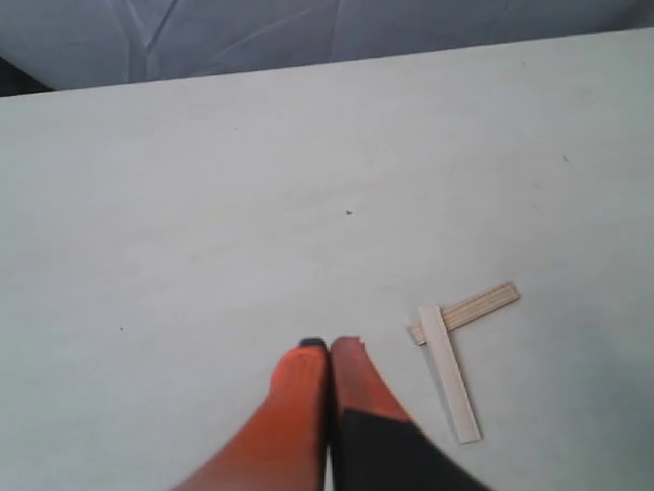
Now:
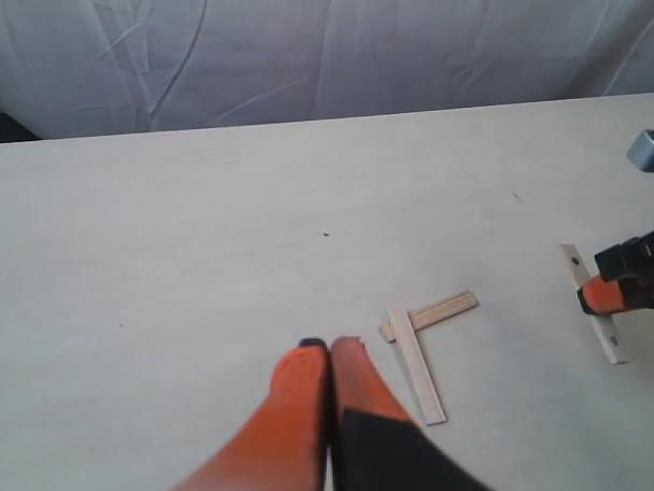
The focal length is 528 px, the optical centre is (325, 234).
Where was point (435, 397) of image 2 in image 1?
[469, 412]
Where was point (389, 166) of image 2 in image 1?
[422, 123]
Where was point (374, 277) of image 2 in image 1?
[403, 265]
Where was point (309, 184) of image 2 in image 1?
[330, 148]
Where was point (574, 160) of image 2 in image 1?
[633, 114]
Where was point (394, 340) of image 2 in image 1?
[424, 343]
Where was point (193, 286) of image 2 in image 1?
[200, 280]
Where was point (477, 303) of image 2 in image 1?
[518, 296]
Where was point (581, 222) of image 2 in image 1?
[637, 192]
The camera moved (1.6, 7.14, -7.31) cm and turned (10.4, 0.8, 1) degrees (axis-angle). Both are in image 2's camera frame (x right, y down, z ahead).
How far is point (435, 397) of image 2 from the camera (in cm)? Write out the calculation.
In image 1: (469, 412)
Lens distortion: small
With the camera's turn undone = (469, 412) rotated by (-10.4, -0.8, -1) degrees = (477, 523)
Disparity in y = 523 - 397 = 126 px
Pixels from centre = 523 - 234 = 289 px
Depth = (focal length * move down - pixels from centre * move ahead) / disparity = (528 * 7.14 - 289 * (-7.31)) / 126 = (3769.92 - (-2112.59)) / 126 = 5882.51 / 126 = 46.7 cm
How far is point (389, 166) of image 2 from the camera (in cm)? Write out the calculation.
In image 1: (422, 123)
Lens distortion: small
With the camera's turn undone = (422, 123) rotated by (-10.4, -0.8, -1) degrees = (411, 219)
Disparity in y = 219 - 166 = 53 px
Pixels from centre = 219 - 234 = -15 px
Depth = (focal length * move down - pixels from centre * move ahead) / disparity = (528 * 7.14 - (-15) * (-7.31)) / 53 = (3769.92 - 109.65) / 53 = 3660.27 / 53 = 69.1 cm
